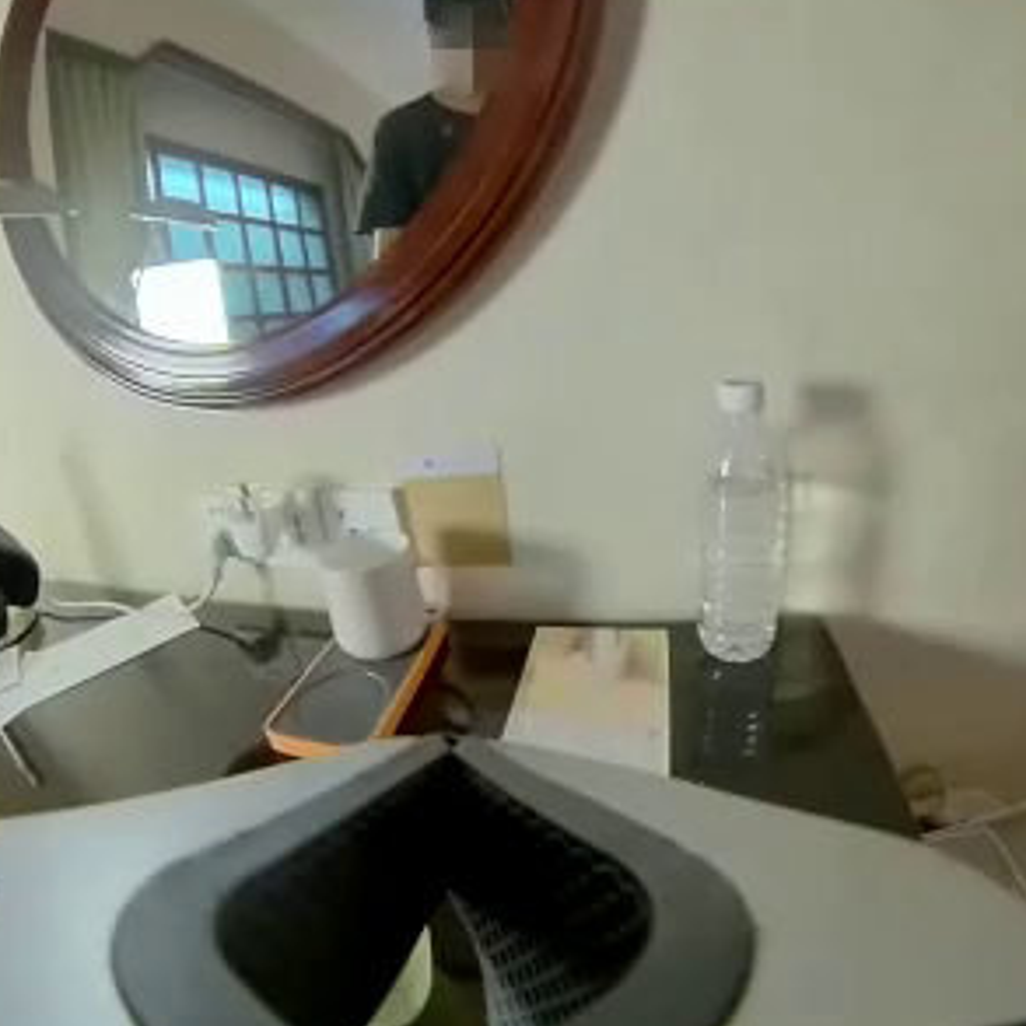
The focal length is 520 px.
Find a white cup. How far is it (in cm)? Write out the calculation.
Position in the image: (369, 576)
Endpoints: (326, 606), (418, 586)
Size in pixels = √((418 - 326)² + (606 - 586)²) = 94 px
Physical size ≈ 7.9 cm
Depth = focal length · physical size / size in pixels = 520 · 7.9 / 94 = 43.7 cm
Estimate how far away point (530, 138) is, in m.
0.355
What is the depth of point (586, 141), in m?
0.369
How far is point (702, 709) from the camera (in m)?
0.346
